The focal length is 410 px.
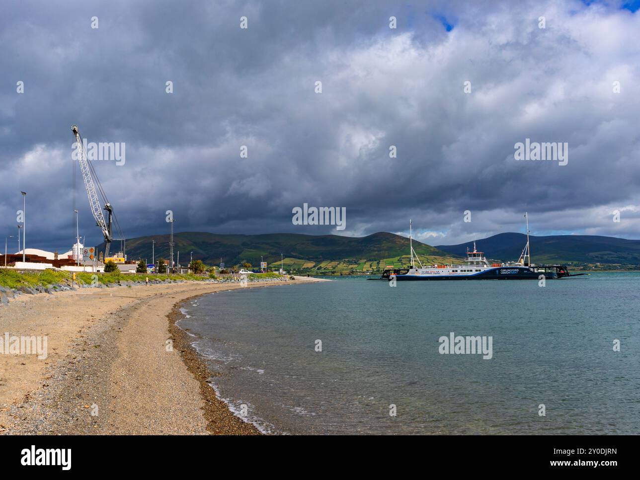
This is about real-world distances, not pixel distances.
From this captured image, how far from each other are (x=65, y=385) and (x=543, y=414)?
18201 mm

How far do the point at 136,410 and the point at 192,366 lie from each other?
8.87 metres

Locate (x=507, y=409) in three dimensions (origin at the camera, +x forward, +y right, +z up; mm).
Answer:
(16638, 7502, -6819)

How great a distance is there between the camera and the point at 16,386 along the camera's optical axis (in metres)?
14.4

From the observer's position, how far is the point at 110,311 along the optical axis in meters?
43.1

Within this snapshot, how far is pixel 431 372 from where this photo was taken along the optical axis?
22978 millimetres

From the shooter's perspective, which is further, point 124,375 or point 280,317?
point 280,317

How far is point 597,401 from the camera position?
1782 centimetres

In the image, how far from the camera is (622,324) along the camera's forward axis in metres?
45.9

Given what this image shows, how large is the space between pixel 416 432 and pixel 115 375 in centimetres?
1270

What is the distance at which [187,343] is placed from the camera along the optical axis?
30.4 meters

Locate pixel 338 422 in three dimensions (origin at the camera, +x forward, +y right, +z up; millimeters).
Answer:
(14762, 646, -6516)

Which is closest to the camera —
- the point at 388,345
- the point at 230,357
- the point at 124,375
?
the point at 124,375

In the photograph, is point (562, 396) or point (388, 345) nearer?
point (562, 396)

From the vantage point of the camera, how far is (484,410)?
16.5 m

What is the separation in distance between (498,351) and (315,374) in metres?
15.4

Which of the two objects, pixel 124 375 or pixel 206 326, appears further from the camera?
pixel 206 326

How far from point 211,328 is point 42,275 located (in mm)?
43026

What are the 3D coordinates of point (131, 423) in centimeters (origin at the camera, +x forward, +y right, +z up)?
(1236, -563, -549)

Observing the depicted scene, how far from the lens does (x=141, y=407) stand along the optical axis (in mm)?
14012

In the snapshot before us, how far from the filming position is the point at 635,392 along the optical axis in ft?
63.2

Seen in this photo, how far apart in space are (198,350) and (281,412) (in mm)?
14408

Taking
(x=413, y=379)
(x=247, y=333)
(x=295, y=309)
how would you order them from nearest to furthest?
(x=413, y=379) < (x=247, y=333) < (x=295, y=309)
